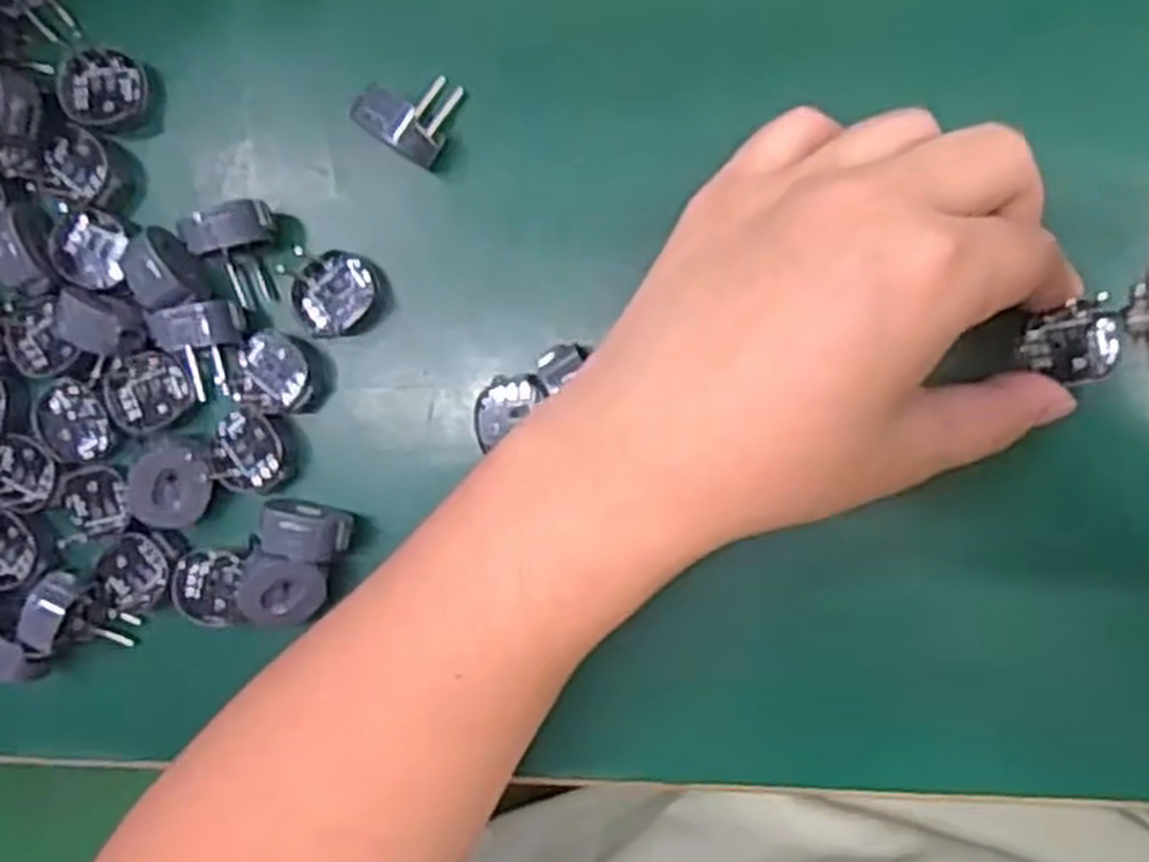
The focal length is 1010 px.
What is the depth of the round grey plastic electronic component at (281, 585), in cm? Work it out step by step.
Edges: (236, 590), (328, 590)
True span ≈ 3.0 cm
Span in pixels = 328 - 236 = 92 px
Distance = focal length × true span / span in pixels = 1010 × 3.0 / 92 = 32.9 cm
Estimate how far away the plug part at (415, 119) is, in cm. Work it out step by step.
Edges: (357, 97), (442, 150)
True span ≈ 3.2 cm
Span in pixels = √((442 - 357)² + (150 - 97)²) = 100 px
Distance = focal length × true span / span in pixels = 1010 × 3.2 / 100 = 32.3 cm
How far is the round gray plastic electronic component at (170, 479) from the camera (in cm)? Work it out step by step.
Edges: (168, 440), (168, 529)
True span ≈ 2.9 cm
Span in pixels = 529 - 440 = 89 px
Distance = focal length × true span / span in pixels = 1010 × 2.9 / 89 = 32.9 cm
